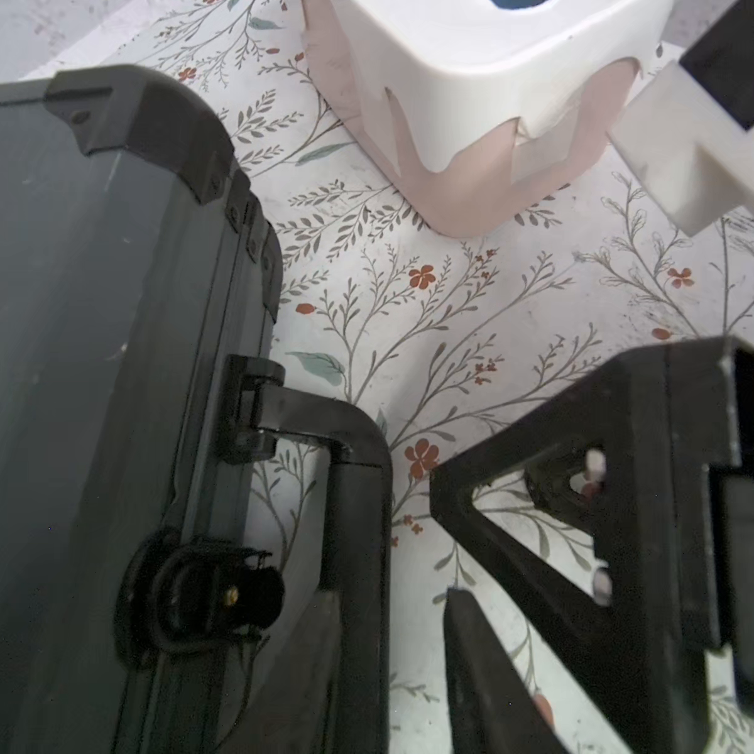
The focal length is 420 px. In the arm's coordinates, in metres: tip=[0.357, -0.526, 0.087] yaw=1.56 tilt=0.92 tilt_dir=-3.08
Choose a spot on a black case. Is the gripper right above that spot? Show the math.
Black case: pixel (55, 265)
Going straight down, the gripper lands at: (421, 602)
Gap right in the picture ≈ -0.089 m
Gap up in the picture ≈ 0.078 m
Picture right, in the arm's axes = (cos(yaw), sin(yaw)) = (cos(1.56), sin(1.56)) = (0.011, 1.000)
Picture up, in the arm's axes = (-sin(yaw), cos(yaw)) = (-1.000, 0.011)
Move = gap right · picture right + gap up · picture up = -0.089 · (0.011, 1.000) + 0.078 · (-1.000, 0.011) = (-0.079, -0.088) m
New position = tip + move = (0.357, -0.526) + (-0.079, -0.088) = (0.278, -0.614) m
Length of the move = √((-0.079)² + (-0.088)²) = 0.118 m
Lined up (within 0.02 m)? 0.118 ≥ 0.02, so no
